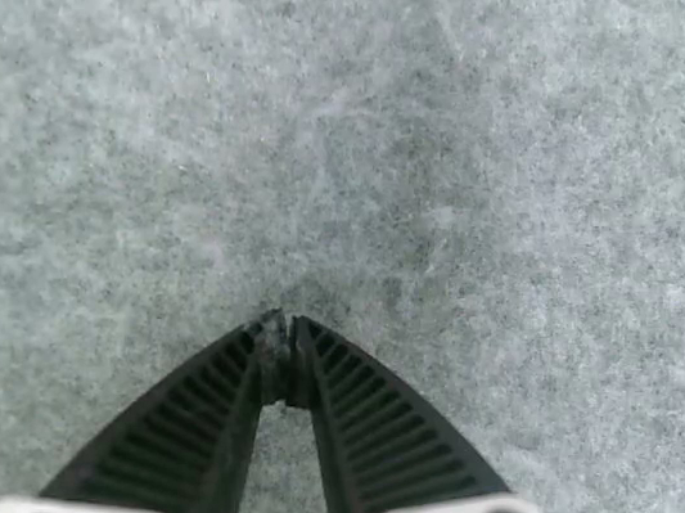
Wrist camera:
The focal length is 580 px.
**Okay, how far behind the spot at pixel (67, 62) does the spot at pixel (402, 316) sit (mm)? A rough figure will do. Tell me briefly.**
By about 23 mm.

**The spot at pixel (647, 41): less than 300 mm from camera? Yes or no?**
Yes.

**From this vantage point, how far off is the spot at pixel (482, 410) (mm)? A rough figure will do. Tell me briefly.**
Approximately 165 mm.

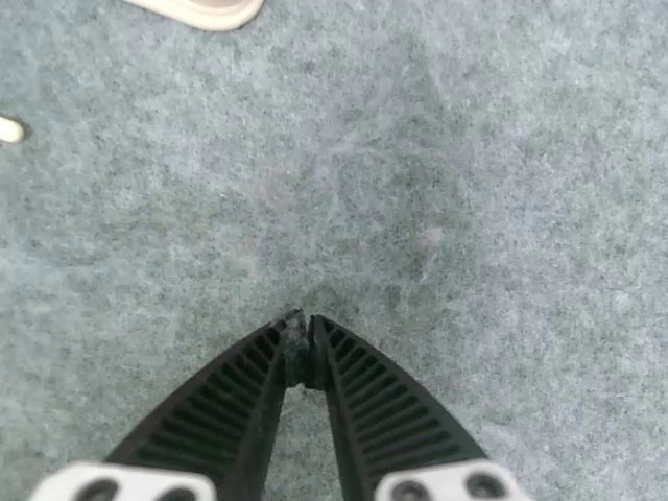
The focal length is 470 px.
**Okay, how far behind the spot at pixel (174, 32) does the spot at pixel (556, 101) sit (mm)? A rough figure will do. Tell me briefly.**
By about 45 mm.

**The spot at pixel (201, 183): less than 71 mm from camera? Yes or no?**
No.

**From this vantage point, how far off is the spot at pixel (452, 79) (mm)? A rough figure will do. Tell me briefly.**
Approximately 174 mm.

